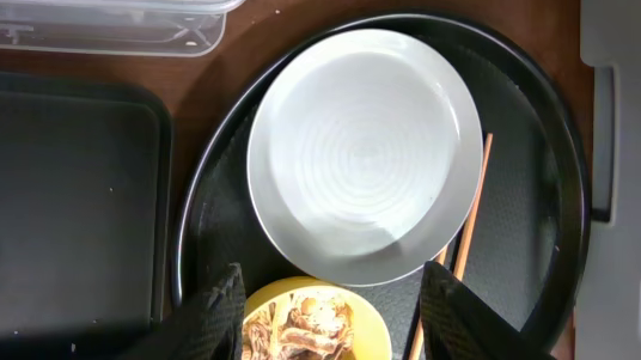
Operator: Exercise: find the lateral displacement from the fingertips to the plate at <365, 151>. (in centimetres)
Robot: right: 2 cm
Operator: The plate at <365, 151>: still ahead of the fingertips after they advance 40 cm in the direction they face? Return a boolean.
Robot: false
Operator: Would you need to slide right to line up with the black tray at <530, 238>? Return a boolean.
Robot: true
Operator: What's the depth to the black tray at <530, 238> (centimetres)?
Robot: 37 cm
